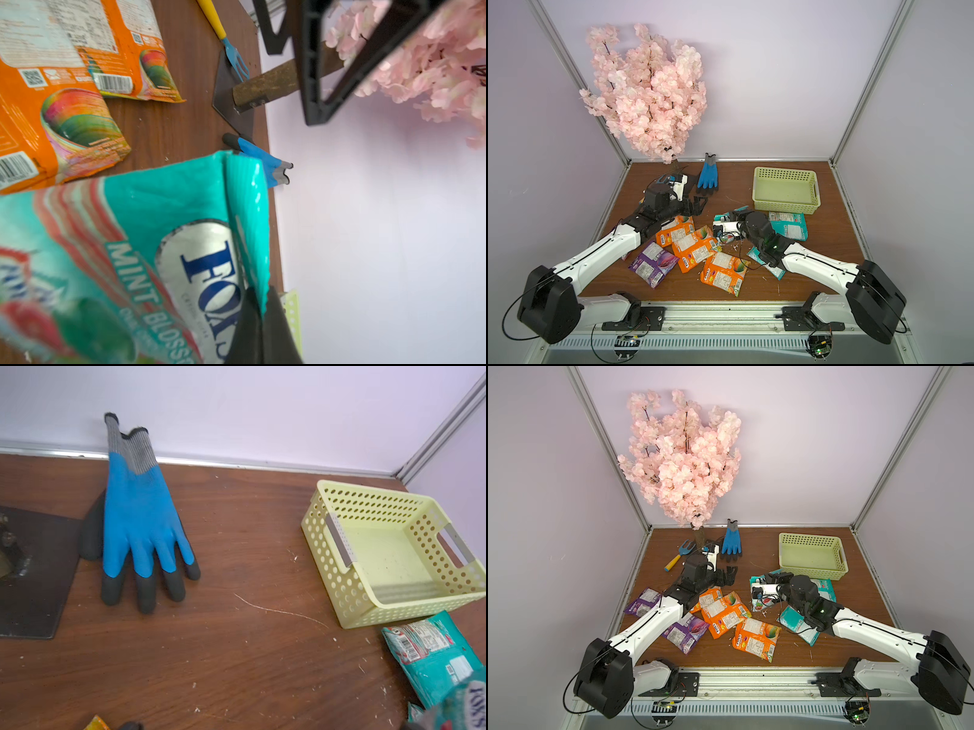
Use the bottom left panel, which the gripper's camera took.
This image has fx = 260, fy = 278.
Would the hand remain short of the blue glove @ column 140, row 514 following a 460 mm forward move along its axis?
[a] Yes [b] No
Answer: b
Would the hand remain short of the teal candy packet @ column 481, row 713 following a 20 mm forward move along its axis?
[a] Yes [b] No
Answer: a
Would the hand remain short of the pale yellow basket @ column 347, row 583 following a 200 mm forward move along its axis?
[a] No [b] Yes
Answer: b
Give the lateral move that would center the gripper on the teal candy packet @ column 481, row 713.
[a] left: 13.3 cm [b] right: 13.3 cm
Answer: b
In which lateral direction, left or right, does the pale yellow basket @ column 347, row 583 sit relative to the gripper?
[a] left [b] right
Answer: b
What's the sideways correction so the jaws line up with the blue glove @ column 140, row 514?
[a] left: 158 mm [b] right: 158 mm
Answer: a
